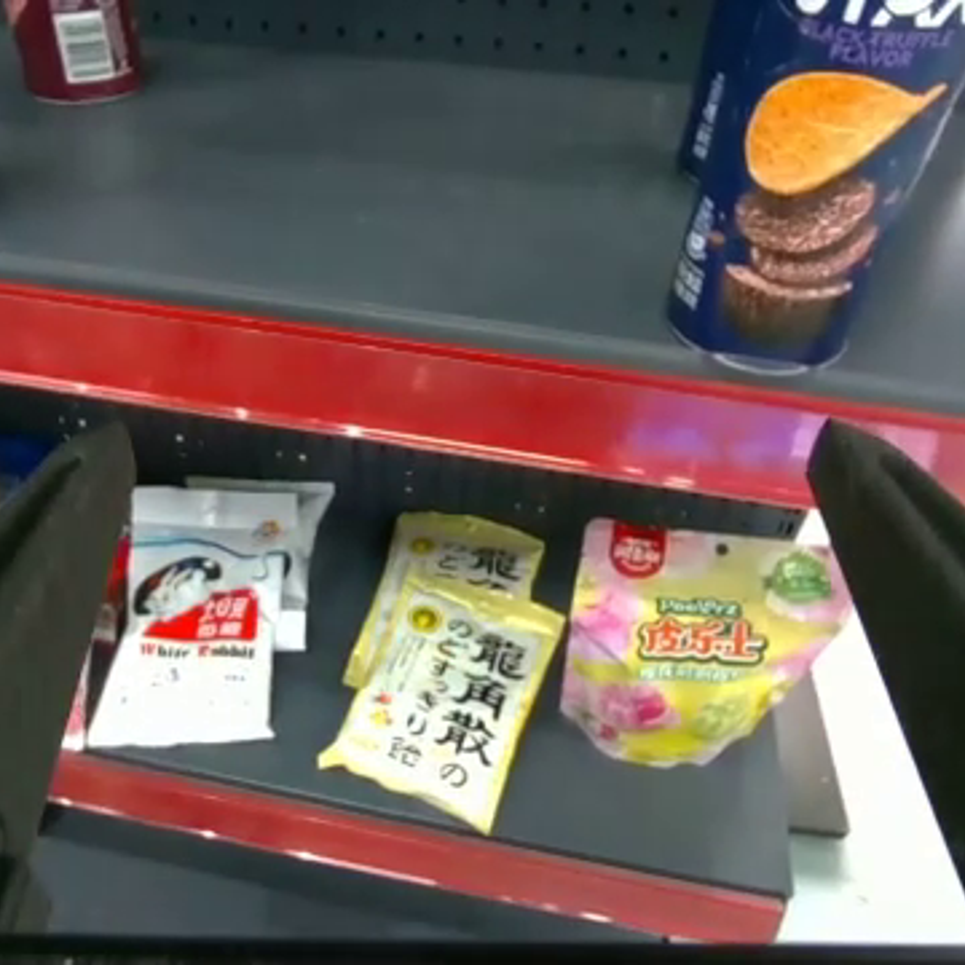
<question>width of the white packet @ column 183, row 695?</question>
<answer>About 11.6 cm.</answer>
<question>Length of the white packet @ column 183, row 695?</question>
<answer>It comes to about 21.1 cm.</answer>
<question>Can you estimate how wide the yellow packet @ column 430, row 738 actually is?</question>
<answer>Around 11.9 cm, I'd say.</answer>
